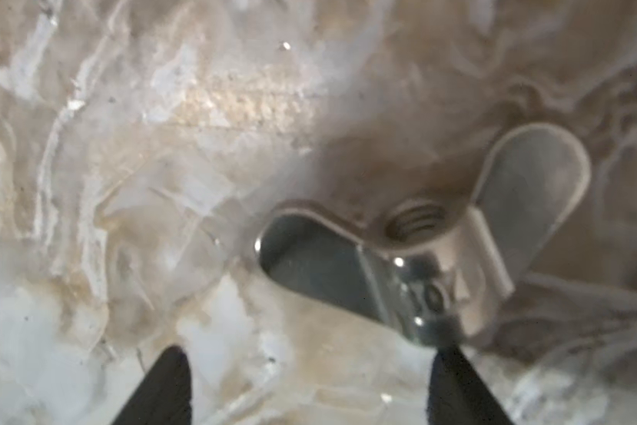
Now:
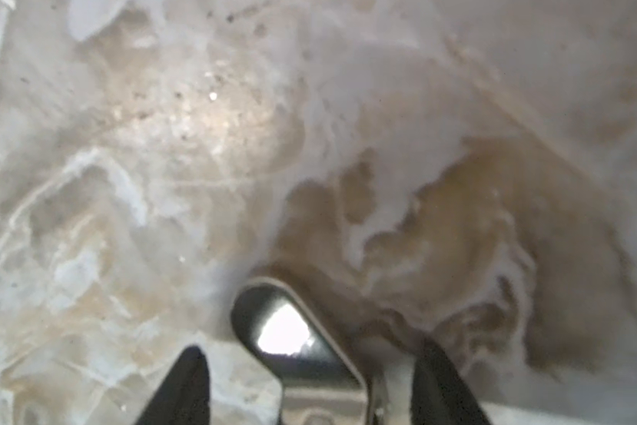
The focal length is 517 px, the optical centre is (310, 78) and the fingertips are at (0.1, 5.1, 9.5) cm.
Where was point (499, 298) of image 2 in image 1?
out of view
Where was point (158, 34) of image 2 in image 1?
out of view
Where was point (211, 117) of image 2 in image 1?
out of view
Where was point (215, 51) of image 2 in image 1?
out of view
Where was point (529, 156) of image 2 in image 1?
out of view
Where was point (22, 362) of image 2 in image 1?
[116, 193]
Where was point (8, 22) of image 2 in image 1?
out of view
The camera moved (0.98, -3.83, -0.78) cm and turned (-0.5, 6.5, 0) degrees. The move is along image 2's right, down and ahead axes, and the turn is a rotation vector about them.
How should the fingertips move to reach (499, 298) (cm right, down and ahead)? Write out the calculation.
Same point in image 1: out of view, so can't triangulate
Depth by eye ~ 8.7 cm
Right of the camera ~ 3.2 cm
Down from the camera ~ 3.5 cm
From the fingertips = (right, down, depth) - fingertips = (3.2, 3.5, 8.7) - (0.1, 5.1, 9.5) = (3.1, -1.6, -0.8) cm
Would the fingertips close on that exact spot? no
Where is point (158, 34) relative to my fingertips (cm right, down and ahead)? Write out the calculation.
Same point in image 1: out of view, so can't triangulate
Depth by eye ~ 8.2 cm
Right of the camera = (x - centre x) * depth / focal length = (158 - 310) * 8.2 / 517 = -2.4 cm
Down from the camera = (y - centre y) * depth / focal length = (34 - 78) * 8.2 / 517 = -0.7 cm
From the fingertips = (right, down, depth) - fingertips = (-2.4, -0.7, 8.2) - (0.1, 5.1, 9.5) = (-2.5, -5.8, -1.3) cm
Would the fingertips close on that exact spot? no
